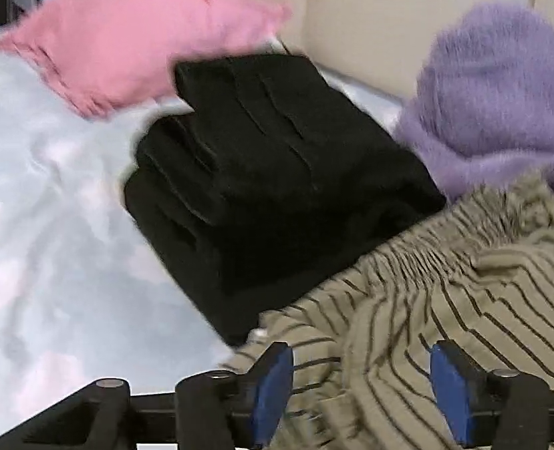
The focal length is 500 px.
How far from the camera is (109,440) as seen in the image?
0.249 feet

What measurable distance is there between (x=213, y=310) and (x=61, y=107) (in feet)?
1.775

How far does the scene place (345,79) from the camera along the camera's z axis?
37.20 inches

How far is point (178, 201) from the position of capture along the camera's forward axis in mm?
366

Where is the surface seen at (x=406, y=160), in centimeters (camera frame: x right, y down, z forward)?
(10.9, -5.5, 40.9)

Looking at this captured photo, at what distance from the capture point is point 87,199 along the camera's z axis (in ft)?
1.739

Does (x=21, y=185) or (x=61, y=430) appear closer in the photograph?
(x=61, y=430)

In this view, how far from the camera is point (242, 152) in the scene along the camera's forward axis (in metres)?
0.319

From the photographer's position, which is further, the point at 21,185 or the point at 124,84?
the point at 124,84

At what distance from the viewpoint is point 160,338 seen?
14.81 inches

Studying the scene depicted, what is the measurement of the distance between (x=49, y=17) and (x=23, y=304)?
0.847 meters

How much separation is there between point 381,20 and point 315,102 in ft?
1.698

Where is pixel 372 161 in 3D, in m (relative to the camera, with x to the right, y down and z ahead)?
(0.074, -0.050, 0.382)

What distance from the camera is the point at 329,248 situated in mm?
367

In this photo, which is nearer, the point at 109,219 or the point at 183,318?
the point at 183,318

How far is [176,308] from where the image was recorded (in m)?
0.405

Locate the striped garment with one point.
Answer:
(463, 283)

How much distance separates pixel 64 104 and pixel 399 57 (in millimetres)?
581
